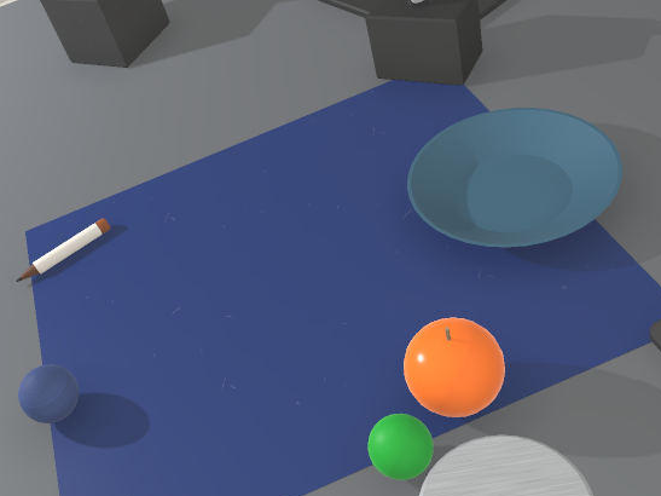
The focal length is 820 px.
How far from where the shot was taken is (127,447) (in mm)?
574

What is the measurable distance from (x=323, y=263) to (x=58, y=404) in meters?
0.228

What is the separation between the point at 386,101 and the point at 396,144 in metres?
0.069

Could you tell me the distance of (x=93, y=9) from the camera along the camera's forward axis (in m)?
0.896

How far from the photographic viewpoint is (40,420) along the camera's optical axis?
582 millimetres

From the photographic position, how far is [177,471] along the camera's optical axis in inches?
21.70

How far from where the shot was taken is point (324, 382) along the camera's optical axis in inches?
22.73

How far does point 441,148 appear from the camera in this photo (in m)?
0.697

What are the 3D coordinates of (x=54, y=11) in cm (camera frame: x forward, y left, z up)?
(92.7, 31.4, 26.9)

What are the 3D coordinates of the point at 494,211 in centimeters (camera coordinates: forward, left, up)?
(65.4, -12.9, 2.9)

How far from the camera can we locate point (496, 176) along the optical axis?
0.682m

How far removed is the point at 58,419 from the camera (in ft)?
1.924

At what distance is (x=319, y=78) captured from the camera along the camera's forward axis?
846 mm

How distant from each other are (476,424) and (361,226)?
0.209 metres

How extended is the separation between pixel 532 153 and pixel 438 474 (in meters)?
0.381

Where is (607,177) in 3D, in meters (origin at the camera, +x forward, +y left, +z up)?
(0.632, -0.208, 0.053)

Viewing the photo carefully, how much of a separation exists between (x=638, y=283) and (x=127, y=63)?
623 mm
